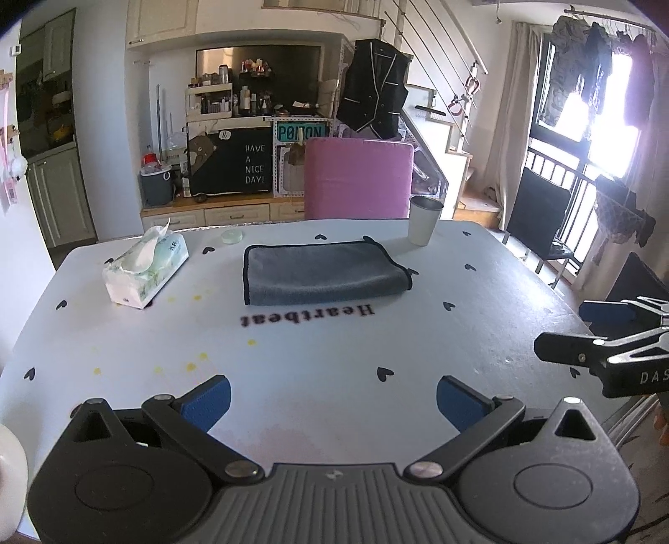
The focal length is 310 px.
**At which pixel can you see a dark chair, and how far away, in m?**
x=539, y=218, 1.529 m

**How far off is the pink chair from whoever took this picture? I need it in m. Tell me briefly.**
About 1.911 m.

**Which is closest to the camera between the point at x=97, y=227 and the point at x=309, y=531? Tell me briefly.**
The point at x=309, y=531, by the look of it.

